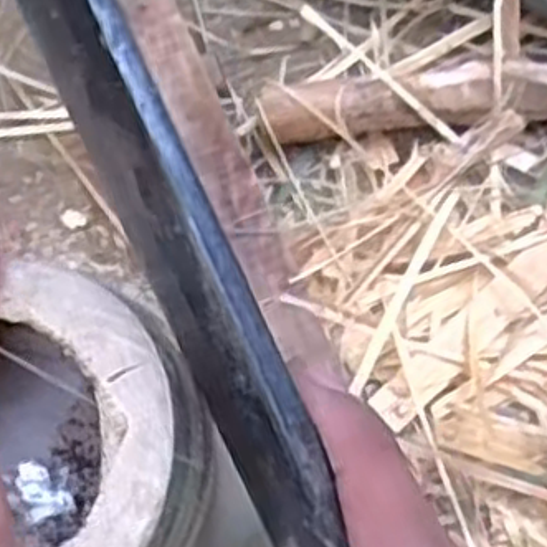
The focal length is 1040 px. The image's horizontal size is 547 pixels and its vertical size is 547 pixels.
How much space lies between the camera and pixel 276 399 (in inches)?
7.03

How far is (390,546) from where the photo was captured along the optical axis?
16.9 cm

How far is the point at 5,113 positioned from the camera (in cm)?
92.3

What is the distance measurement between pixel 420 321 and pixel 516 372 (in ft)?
0.268

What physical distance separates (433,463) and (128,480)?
51.3 centimetres

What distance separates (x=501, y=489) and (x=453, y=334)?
119 millimetres

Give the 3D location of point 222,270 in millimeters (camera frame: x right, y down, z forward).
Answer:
(-9, 0, 179)

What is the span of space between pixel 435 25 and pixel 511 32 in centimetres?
8.2

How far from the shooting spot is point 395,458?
7.03 inches

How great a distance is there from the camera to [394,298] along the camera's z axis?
0.732m

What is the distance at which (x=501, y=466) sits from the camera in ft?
2.213

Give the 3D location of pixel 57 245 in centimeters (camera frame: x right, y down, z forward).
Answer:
(-17.2, -2.2, 86.0)

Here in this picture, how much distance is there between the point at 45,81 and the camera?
94.4 cm

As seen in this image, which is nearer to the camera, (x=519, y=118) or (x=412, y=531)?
(x=412, y=531)

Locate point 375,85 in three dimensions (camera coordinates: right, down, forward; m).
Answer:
(0.083, -0.152, 0.848)

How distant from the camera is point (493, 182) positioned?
2.614 ft

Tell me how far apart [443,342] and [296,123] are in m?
0.228

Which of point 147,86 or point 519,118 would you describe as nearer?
point 147,86

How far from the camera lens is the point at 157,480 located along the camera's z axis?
0.619ft

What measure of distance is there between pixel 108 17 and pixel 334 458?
83 mm
